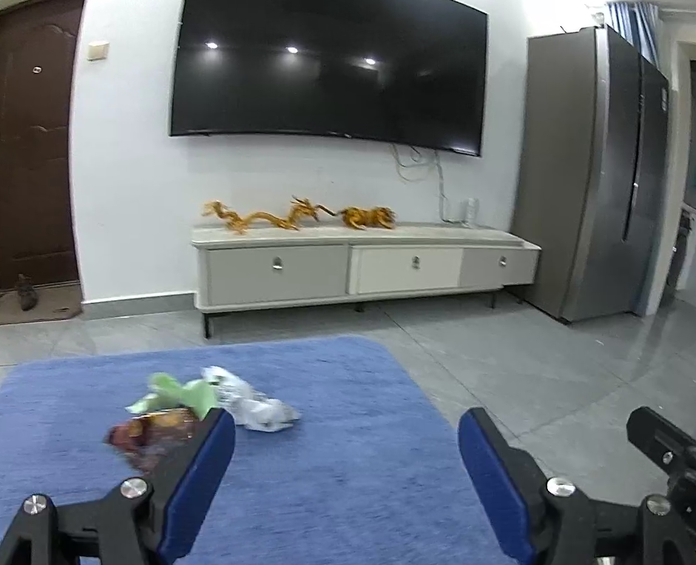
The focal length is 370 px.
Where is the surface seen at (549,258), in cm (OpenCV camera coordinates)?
(117.9, -15.9, 196.6)

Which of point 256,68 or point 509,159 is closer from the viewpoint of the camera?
point 256,68

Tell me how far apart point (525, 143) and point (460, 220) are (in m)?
0.695

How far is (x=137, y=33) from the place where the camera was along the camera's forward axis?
1.177 metres

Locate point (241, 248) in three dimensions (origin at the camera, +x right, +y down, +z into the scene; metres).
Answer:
(-0.415, -0.137, 1.413)

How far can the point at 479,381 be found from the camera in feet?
4.391

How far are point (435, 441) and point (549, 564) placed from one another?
0.342m

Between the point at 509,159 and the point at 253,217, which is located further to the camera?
the point at 509,159

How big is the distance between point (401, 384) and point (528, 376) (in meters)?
1.168

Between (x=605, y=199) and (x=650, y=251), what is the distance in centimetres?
86.9

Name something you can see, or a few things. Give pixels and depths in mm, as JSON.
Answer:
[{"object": "white crumpled wrapper", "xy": [256, 406], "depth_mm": 352}, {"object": "red-brown wrapper", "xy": [153, 438], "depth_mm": 290}, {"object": "green wrapper", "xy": [177, 396], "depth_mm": 341}]

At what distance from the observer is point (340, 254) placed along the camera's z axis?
5.191 ft

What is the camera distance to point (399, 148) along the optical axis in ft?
5.967

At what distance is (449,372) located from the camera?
1.382m

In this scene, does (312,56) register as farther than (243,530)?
Yes

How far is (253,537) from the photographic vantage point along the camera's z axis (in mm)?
241

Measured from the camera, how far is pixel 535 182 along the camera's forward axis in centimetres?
202.1

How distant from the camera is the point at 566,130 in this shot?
173.1 centimetres
